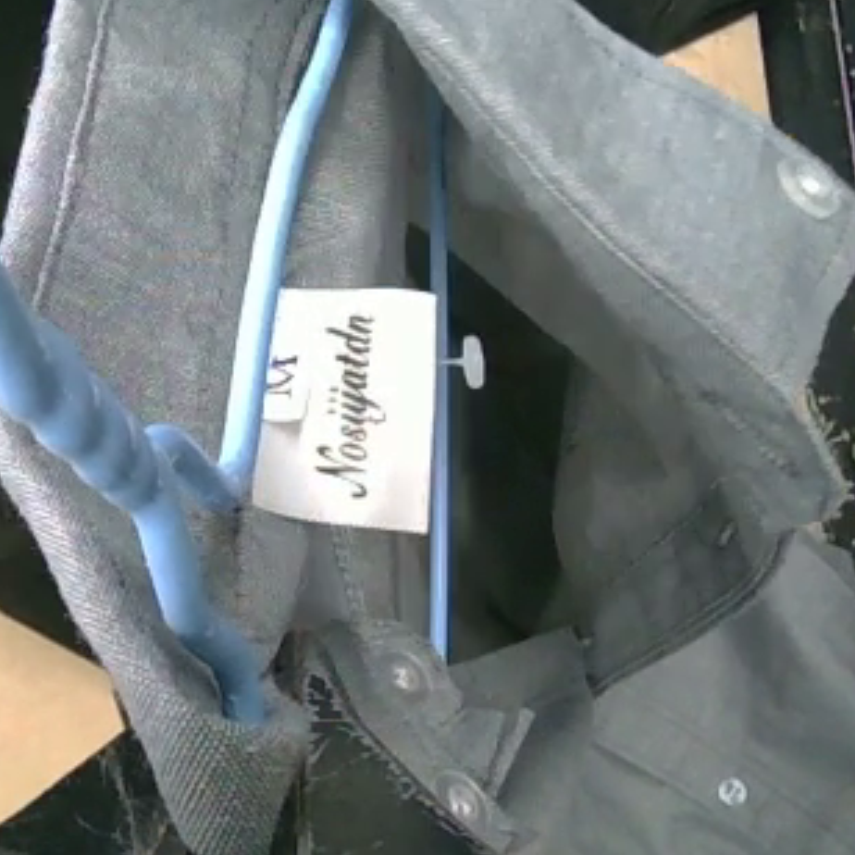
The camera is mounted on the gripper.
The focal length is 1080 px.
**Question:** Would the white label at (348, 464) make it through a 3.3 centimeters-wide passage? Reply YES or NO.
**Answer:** YES

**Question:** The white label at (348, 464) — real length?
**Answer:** Approx. 3.0 centimeters

